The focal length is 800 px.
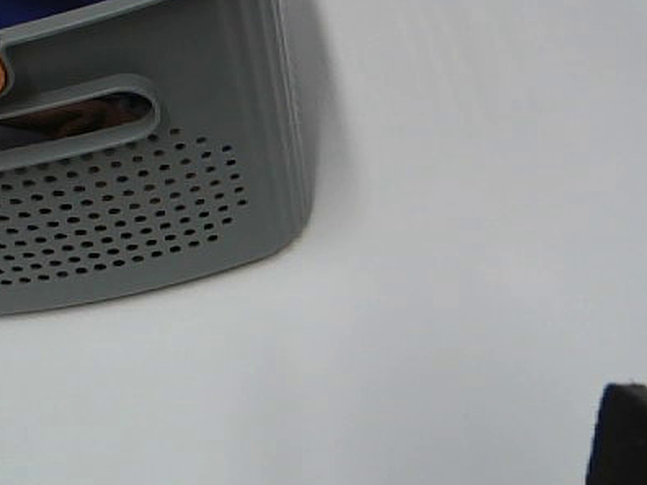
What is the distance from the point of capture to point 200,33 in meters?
0.322

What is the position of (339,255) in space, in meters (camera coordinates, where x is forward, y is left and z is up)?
(0.460, -0.009, -0.007)

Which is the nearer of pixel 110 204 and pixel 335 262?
pixel 110 204

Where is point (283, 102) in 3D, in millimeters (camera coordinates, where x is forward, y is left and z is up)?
(389, 19, 68)

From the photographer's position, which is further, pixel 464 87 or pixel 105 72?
pixel 464 87

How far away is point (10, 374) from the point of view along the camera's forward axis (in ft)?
1.418

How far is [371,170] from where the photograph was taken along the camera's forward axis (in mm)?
498

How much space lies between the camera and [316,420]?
0.397 m

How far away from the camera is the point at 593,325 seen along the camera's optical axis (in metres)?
0.415

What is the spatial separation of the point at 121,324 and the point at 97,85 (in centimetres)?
16.5

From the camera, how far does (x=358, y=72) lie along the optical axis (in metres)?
0.556

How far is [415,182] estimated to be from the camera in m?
0.488

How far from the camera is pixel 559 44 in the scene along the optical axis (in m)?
0.551

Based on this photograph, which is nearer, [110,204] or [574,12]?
[110,204]

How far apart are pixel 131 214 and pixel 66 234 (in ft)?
0.116

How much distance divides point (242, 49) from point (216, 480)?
0.201 m

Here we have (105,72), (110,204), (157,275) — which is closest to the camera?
(105,72)

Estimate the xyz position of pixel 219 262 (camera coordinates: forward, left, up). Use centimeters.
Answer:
(44.7, 5.8, -1.1)

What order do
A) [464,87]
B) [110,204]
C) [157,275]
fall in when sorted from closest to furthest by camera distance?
[110,204] < [157,275] < [464,87]

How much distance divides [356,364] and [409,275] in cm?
6.2

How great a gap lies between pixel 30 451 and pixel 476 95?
343 mm

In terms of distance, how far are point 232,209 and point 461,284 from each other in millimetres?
129

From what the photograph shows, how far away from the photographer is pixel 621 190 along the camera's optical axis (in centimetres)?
46.8
